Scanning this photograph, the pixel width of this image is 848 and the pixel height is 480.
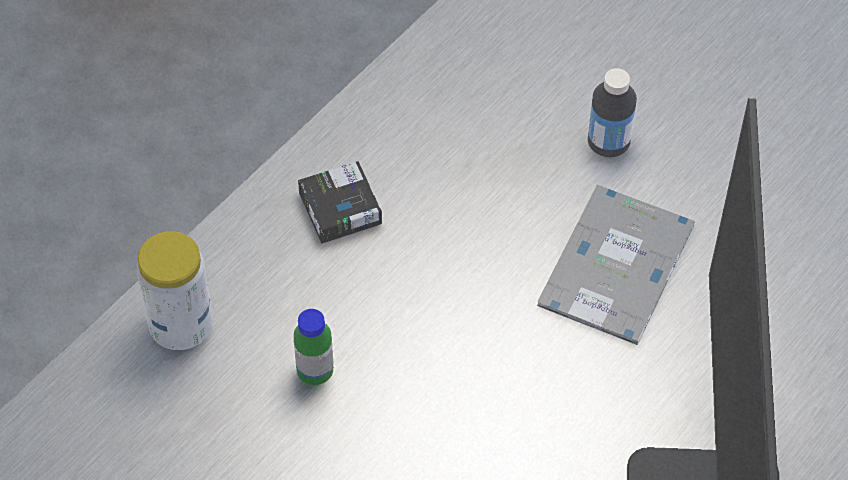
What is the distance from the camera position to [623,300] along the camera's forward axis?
7.813 ft

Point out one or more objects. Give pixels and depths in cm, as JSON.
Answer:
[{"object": "bottle", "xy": [313, 348], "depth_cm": 226.2}]

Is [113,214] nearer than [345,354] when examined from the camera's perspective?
No

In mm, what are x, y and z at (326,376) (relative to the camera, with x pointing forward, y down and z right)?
(2321, 157, -112)

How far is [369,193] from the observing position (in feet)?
8.010

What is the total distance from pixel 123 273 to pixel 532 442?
1193mm

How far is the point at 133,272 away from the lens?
329.7cm

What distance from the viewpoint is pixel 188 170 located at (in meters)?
3.411

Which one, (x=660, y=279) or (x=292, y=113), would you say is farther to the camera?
(x=292, y=113)

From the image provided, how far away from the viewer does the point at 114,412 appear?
230.6 centimetres

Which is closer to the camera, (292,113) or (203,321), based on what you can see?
(203,321)

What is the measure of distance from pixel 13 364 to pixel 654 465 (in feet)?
4.289

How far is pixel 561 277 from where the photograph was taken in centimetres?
239.9

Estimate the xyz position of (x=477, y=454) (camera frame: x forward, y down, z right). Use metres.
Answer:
(2.278, 0.242, 0.060)

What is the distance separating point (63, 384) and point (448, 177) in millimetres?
533

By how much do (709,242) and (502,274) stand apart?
255 millimetres

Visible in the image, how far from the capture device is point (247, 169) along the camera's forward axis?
3413 millimetres

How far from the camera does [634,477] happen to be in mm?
2251
